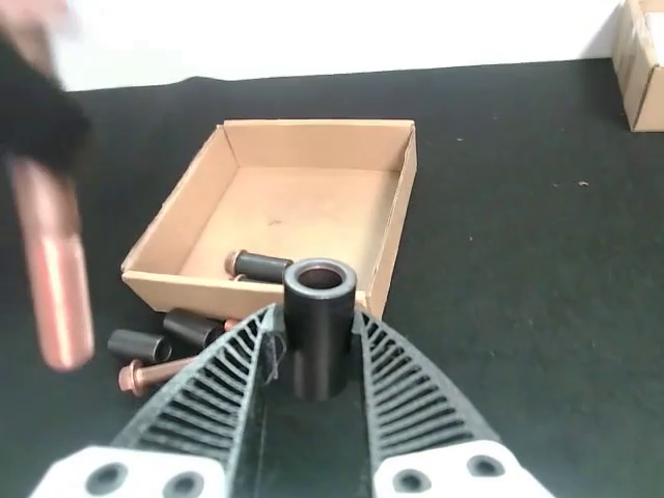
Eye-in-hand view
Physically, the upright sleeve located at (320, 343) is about 4.2 centimeters in length.
